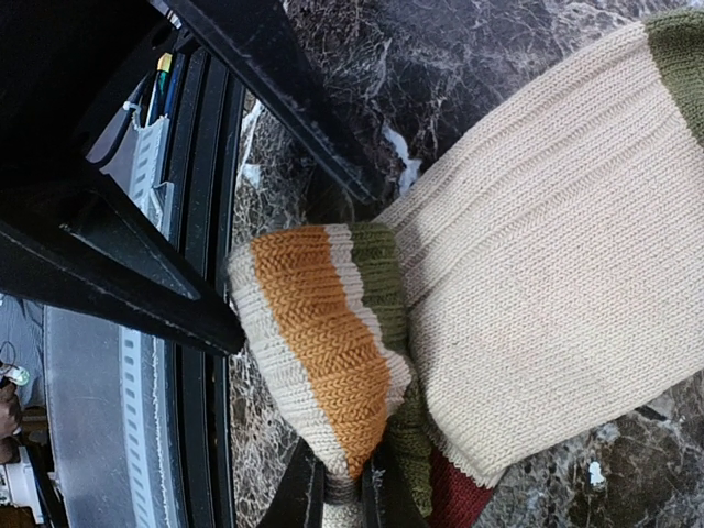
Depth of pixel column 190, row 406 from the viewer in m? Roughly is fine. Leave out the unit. 0.17
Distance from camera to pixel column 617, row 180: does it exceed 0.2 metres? no
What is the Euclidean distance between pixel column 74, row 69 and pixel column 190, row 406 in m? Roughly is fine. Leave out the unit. 0.15
